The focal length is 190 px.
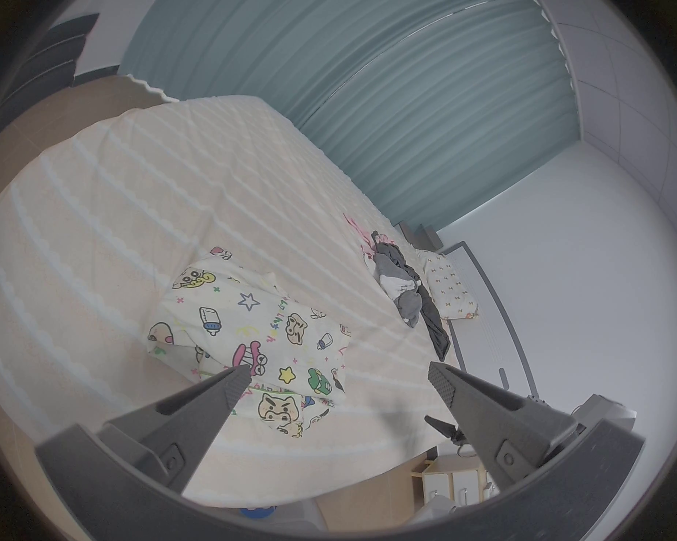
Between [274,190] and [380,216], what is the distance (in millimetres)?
976

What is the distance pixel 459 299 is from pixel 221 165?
156.0 cm

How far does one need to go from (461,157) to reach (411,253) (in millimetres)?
978

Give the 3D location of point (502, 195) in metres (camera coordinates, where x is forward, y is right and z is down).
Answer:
(1.514, 1.710, -0.787)

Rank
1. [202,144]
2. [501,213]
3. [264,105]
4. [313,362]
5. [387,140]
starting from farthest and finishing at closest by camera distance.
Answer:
[501,213] > [387,140] > [264,105] > [202,144] > [313,362]

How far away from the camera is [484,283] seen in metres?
1.327

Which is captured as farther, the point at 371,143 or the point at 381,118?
the point at 371,143

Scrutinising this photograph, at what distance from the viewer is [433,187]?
61.59 inches

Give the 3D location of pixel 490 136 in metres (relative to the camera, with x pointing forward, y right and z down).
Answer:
(1.125, 1.290, -1.148)

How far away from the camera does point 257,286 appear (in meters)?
0.266

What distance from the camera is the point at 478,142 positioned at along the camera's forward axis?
1.184 m

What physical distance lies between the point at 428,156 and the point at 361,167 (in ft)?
1.899

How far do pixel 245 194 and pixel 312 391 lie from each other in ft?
1.375

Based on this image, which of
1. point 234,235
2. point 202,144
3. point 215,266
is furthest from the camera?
point 202,144

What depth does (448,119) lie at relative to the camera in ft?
3.564

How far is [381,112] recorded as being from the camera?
1091 mm

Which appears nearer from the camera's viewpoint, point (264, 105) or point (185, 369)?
point (185, 369)

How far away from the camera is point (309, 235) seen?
0.511 metres

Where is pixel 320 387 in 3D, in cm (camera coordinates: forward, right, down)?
(24.2, -2.5, 16.6)

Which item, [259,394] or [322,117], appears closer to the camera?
[259,394]

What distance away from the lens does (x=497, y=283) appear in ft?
4.091

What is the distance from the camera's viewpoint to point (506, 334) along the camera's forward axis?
1018 millimetres

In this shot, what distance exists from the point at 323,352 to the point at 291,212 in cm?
37.4
